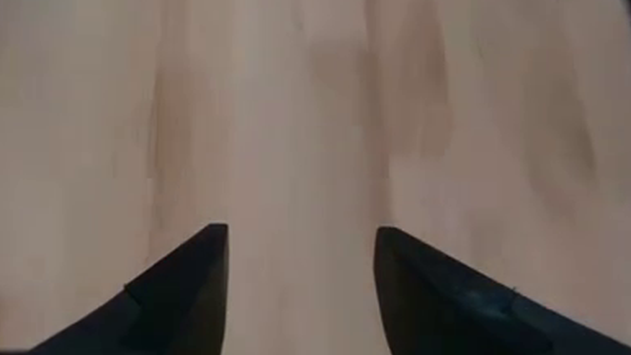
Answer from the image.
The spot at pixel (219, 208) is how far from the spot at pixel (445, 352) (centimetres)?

~22.6 centimetres

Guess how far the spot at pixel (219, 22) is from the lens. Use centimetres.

Somewhere near 33.2 centimetres.

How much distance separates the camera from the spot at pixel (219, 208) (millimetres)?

It's 293 millimetres away.

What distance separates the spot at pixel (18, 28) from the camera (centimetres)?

The camera is 29.9 centimetres from the spot at pixel (18, 28).

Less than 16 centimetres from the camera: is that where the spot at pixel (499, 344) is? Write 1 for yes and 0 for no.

1

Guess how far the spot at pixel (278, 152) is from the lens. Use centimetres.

It's roughly 31.2 centimetres from the lens.

